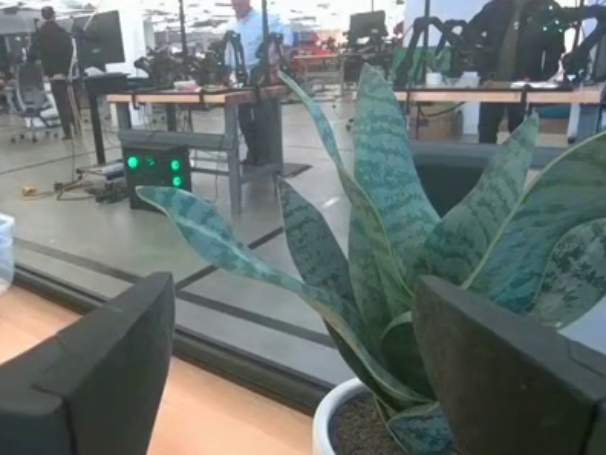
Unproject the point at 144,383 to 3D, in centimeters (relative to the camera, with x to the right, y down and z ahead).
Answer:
(-2.8, 2.8, 8.7)

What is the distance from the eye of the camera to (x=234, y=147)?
11.046 ft

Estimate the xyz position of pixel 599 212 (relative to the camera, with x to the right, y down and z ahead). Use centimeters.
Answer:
(7.3, -0.4, 13.3)

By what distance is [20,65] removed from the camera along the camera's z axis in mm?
4196

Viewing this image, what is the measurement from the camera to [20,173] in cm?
428.4

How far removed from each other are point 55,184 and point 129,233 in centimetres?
130.5

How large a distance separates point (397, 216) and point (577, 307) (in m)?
0.083

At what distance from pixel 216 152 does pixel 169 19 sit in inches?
56.17

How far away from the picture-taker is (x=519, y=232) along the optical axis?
0.461ft

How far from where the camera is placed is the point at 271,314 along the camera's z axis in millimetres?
2194

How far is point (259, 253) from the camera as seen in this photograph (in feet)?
9.224

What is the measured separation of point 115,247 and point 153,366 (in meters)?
3.064

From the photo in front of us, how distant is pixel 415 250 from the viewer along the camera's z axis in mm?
235

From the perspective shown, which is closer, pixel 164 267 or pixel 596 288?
pixel 596 288

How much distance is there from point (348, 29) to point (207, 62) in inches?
53.76

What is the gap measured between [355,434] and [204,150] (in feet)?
11.107

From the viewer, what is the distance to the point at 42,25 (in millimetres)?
4067

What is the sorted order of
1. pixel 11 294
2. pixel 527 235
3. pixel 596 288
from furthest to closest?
pixel 11 294, pixel 596 288, pixel 527 235

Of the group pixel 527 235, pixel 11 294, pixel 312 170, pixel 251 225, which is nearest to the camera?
pixel 527 235

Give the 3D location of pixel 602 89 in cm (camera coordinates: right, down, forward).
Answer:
(142.7, -66.3, 254.5)

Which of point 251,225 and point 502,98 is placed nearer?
point 502,98

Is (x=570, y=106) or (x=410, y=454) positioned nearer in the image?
(x=410, y=454)

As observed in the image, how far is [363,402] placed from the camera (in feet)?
0.885
